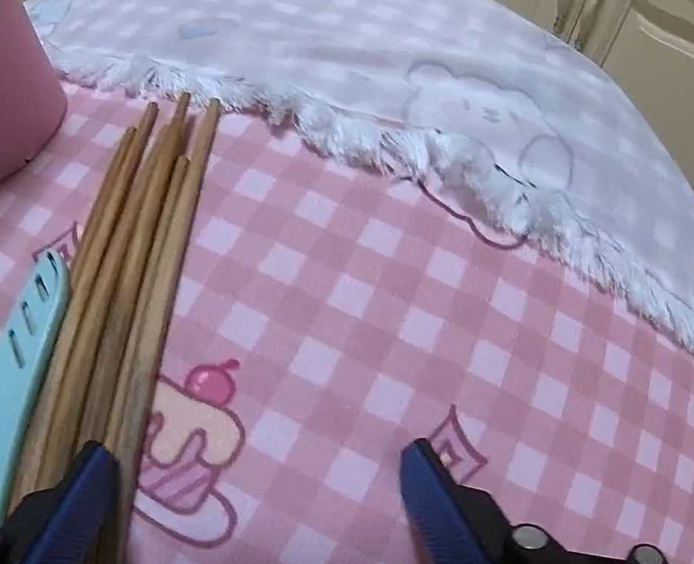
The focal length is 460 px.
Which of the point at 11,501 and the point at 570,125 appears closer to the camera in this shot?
the point at 11,501

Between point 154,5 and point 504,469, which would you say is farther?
point 154,5

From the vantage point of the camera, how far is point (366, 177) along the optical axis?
0.166 metres

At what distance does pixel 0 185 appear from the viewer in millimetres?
153

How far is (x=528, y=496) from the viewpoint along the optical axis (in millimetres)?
119

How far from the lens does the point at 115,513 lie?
0.335 ft

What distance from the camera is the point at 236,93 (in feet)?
0.580

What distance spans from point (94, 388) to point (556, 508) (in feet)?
0.476

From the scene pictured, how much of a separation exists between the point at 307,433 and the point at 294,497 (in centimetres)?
1.8

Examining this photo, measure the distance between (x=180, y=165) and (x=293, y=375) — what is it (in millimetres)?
89

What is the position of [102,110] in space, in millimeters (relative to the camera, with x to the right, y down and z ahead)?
(-106, -81, 175)

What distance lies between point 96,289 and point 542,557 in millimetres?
142

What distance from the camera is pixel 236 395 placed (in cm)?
12.4

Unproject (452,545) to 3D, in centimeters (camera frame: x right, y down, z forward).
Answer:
(2.4, 5.3, 8.2)

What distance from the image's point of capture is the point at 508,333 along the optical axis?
143mm

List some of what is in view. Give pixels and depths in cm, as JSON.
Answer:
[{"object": "chopsticks", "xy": [122, 331], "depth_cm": 12.6}, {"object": "knife", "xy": [9, 381], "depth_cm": 10.9}]

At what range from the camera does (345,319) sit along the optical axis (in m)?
0.139

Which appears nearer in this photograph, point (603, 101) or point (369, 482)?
point (369, 482)
